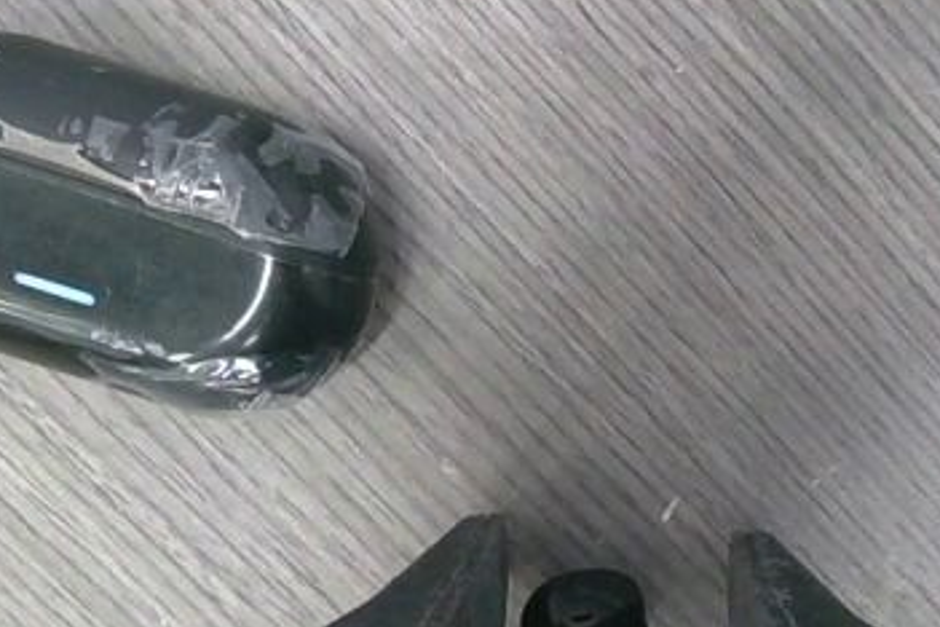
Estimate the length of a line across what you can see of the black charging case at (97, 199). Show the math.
Real size ~ 3.7 cm
Endpoints: (46, 362), (138, 73)
Apparent size = sqrt((138 - 46)**2 + (362 - 73)**2) = 303 px
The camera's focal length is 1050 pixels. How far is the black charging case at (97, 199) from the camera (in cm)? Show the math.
Depth = focal length * real size / apparent size = 1050 * 3.7 / 303 = 12.8 cm
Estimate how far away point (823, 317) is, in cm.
14.4
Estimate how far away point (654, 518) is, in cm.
15.0
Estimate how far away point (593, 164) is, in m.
0.141
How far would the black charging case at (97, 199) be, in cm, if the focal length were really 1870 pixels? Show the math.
Depth = focal length * real size / apparent size = 1870 * 3.7 / 303 = 22.8 cm
